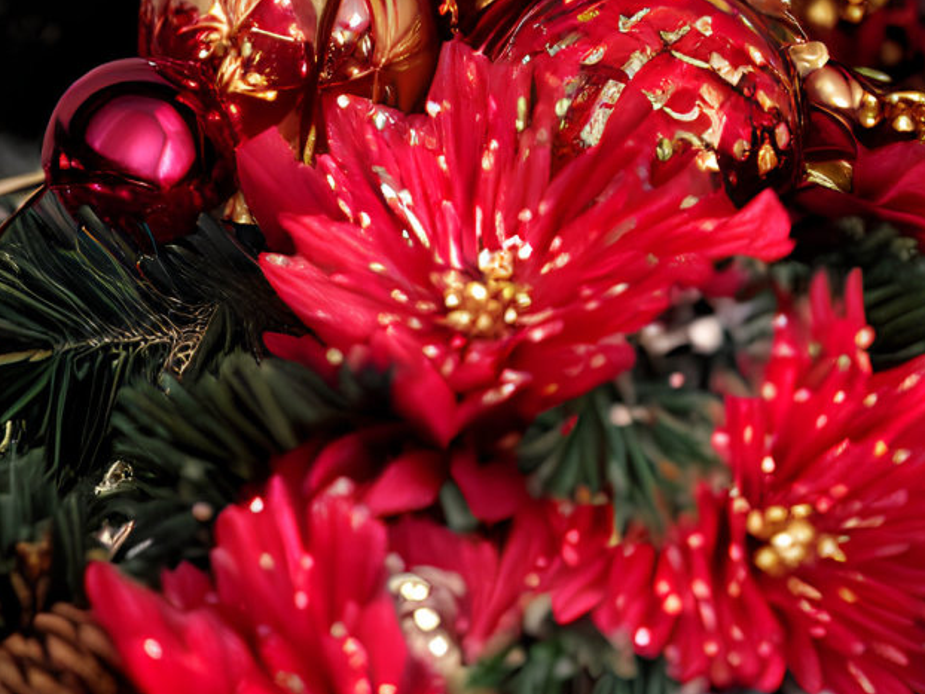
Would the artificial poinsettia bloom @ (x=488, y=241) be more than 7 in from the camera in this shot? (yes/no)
Yes
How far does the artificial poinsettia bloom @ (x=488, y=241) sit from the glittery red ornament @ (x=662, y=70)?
About 3.1 in
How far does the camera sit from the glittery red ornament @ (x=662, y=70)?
About 18.9 in
